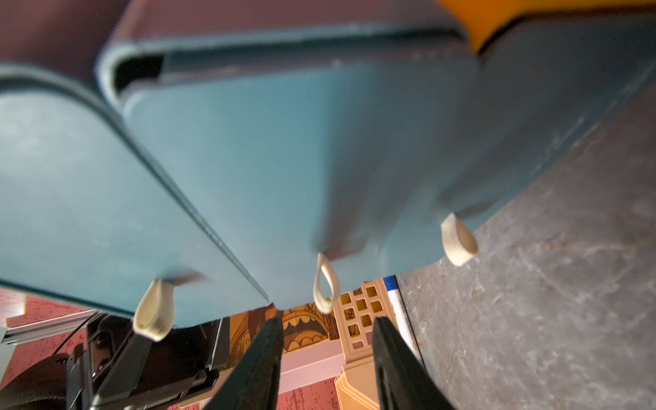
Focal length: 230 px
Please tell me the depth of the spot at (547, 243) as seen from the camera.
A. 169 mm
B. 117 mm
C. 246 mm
B
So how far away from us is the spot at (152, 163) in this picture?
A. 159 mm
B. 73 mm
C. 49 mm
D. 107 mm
C
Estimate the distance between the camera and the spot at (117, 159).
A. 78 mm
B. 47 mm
B
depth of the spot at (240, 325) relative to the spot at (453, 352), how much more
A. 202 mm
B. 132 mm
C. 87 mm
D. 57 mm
B
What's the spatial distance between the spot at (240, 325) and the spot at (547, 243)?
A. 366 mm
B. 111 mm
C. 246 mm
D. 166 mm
A
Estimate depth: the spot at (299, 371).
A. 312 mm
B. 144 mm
A
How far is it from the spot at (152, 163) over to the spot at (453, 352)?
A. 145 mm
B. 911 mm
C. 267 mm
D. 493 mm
C
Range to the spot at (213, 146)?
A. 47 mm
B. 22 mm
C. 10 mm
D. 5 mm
A
